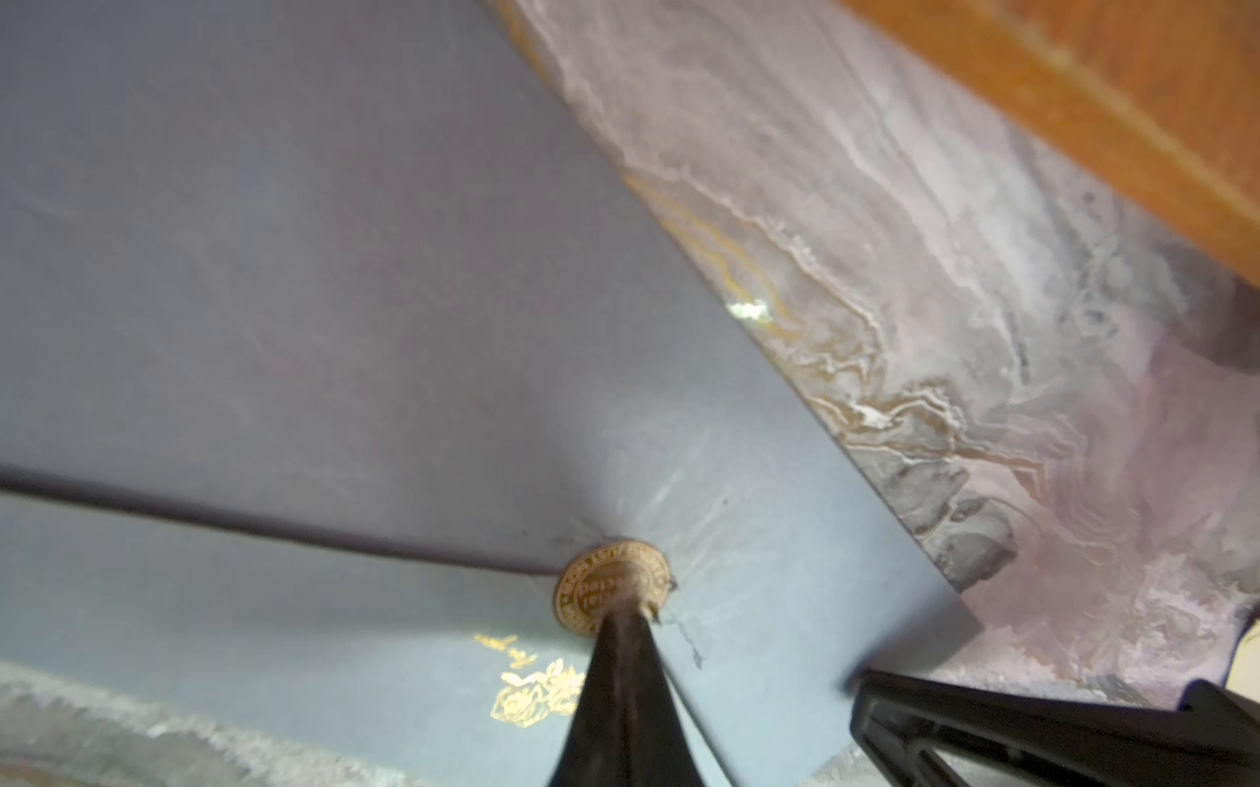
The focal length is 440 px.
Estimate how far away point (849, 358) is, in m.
0.084
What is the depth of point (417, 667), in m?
0.088
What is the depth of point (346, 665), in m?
0.084
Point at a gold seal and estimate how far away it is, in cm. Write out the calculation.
Location: (609, 587)
Edges: (553, 605), (669, 567)
Size in the image = sqrt((669 - 553)^2 + (605 - 567)^2) = 122 px
Real size: about 2.5 cm
Depth = focal length * real size / size in the image = 440 * 2.5 / 122 = 9.0 cm
